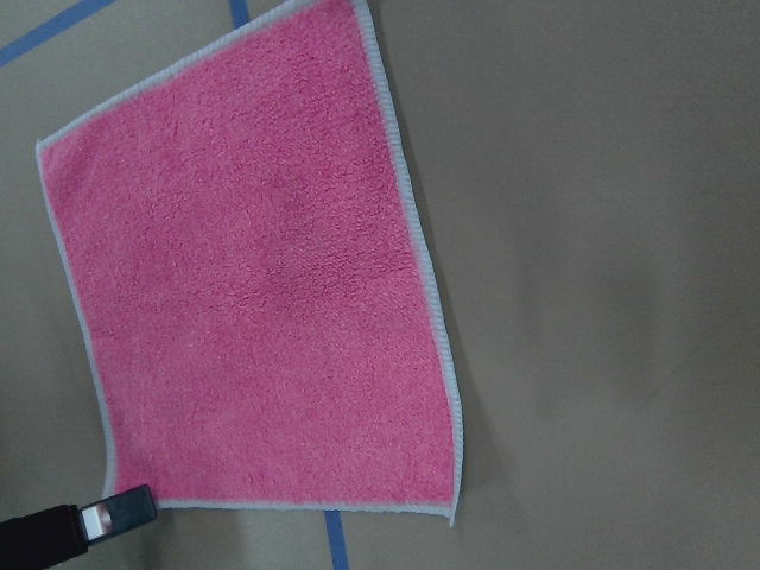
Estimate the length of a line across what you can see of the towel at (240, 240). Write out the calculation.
Real size ≈ 24.5 cm
Edge pixels: (201, 48), (294, 507)
Size in pixels = √((294 − 201)² + (507 − 48)²) = 468 px
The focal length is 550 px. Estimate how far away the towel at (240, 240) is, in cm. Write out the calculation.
Depth = focal length × real size ÷ size in pixels = 550 × 24.5 ÷ 468 = 28.8 cm
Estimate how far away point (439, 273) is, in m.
0.24
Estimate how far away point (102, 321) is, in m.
0.34
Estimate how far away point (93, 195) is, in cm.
33.2
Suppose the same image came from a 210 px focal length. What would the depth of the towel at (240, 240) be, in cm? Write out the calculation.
Depth = focal length × real size ÷ size in pixels = 210 × 24.5 ÷ 468 = 11.0 cm
